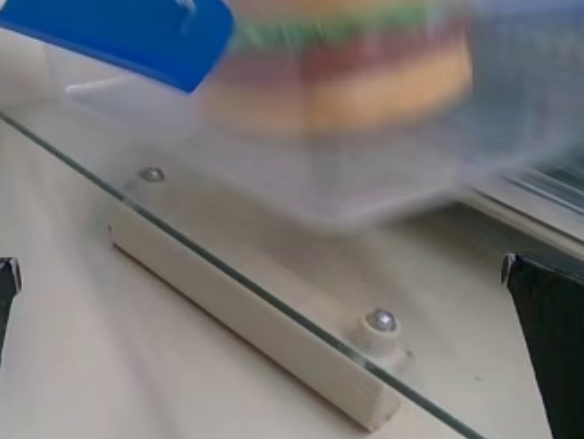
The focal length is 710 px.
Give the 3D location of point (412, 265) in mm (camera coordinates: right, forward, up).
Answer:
(49, 300, -19)

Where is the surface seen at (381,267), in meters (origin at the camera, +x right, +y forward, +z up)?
(0.036, 0.293, -0.019)

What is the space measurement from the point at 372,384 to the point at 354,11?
0.111 meters

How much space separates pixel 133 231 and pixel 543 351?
195 mm

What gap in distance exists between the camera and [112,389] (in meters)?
0.210

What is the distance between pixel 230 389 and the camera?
0.219 meters

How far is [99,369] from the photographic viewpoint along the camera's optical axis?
21.5cm

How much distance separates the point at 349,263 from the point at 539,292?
19.5 centimetres

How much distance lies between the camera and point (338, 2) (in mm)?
169

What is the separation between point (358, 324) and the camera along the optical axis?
22.9 cm

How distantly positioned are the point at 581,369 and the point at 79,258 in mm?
214

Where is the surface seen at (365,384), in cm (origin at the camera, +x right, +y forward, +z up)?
(2.2, 21.9, -5.0)

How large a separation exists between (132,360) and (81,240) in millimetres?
73

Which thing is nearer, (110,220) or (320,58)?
(320,58)

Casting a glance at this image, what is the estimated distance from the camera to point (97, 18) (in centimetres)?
19.2

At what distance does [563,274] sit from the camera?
91mm

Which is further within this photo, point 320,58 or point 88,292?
point 88,292

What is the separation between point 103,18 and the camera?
19.0 cm

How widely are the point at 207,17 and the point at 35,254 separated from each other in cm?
13.8

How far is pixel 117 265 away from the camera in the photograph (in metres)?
0.266

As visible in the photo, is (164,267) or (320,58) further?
(164,267)
